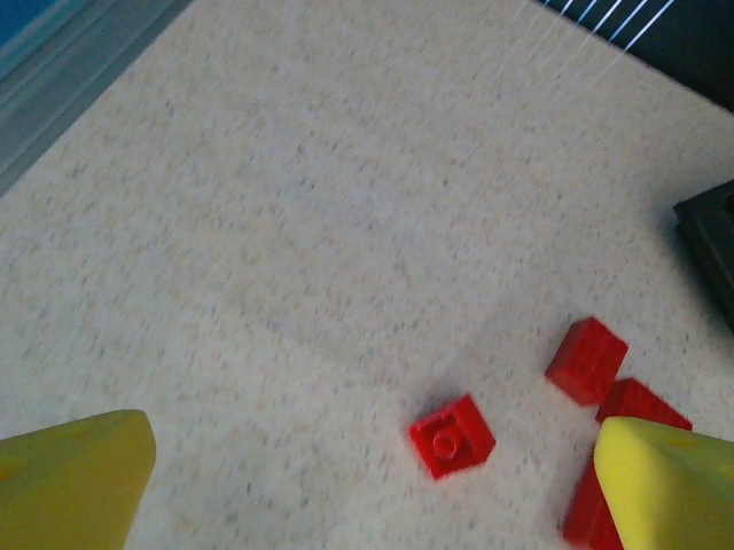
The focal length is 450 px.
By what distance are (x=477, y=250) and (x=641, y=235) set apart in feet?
0.487

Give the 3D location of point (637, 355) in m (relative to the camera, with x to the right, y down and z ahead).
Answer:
(0.187, 0.056, 0.307)

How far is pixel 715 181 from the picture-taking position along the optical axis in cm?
39.5

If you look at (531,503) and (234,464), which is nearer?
(234,464)

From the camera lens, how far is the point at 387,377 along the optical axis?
0.258 meters

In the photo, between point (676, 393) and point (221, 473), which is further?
point (676, 393)

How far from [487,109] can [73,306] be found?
31.6cm

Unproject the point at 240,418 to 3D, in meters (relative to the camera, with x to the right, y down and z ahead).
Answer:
(-0.066, 0.075, 0.231)

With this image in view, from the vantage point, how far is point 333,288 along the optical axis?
26.9cm

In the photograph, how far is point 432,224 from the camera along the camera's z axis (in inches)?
11.93

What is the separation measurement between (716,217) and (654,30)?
217mm

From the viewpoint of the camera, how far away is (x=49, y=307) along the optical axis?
0.226 m

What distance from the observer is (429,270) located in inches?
11.40

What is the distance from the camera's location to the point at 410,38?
0.361 meters

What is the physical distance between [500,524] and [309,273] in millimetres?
178

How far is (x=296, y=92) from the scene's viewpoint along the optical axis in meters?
0.314

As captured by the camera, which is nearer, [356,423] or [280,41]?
[356,423]

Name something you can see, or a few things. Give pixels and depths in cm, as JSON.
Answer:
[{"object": "lone red square brick", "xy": [452, 435], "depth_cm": 23.5}]
